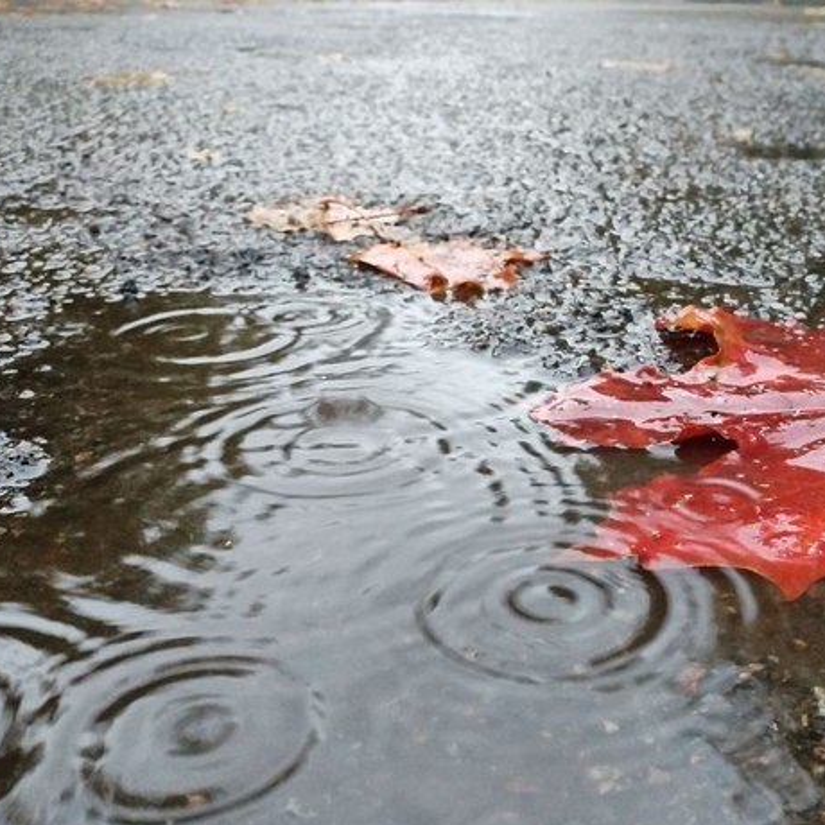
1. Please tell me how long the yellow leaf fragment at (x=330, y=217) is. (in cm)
about 7.2 centimetres
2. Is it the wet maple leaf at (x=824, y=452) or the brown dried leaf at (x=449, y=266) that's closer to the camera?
the wet maple leaf
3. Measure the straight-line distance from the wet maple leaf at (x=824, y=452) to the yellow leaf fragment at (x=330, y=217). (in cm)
about 27.1 centimetres
